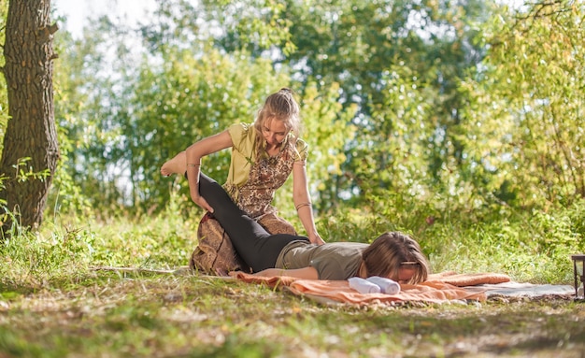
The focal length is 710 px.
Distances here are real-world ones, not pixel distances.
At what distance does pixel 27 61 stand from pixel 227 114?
465 centimetres

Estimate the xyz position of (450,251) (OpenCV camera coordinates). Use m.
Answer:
(1.34, 0.62, 6.01)

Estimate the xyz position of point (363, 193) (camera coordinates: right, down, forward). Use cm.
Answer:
(75, 15, 752)

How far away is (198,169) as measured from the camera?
4.97m

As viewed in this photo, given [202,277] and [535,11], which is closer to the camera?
[202,277]

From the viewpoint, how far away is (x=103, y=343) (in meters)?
2.45

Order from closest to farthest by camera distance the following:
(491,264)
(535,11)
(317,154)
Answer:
(491,264), (535,11), (317,154)

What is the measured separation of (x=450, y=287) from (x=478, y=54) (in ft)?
42.3

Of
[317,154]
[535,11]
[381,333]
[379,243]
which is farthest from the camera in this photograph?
[317,154]

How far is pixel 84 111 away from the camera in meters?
12.0

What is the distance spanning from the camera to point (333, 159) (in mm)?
10320

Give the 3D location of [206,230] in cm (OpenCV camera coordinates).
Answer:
(-60, 36, 501)

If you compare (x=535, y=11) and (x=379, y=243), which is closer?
(x=379, y=243)

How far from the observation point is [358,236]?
6.61 m

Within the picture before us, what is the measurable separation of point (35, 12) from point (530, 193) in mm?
5155

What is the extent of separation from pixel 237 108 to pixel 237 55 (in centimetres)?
121

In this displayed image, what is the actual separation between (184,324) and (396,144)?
600 cm

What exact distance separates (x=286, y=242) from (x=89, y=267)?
4.27ft

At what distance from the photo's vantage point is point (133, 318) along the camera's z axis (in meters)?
2.86

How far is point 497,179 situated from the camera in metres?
7.88

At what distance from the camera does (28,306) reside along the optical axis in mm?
3281

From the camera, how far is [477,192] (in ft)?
24.9
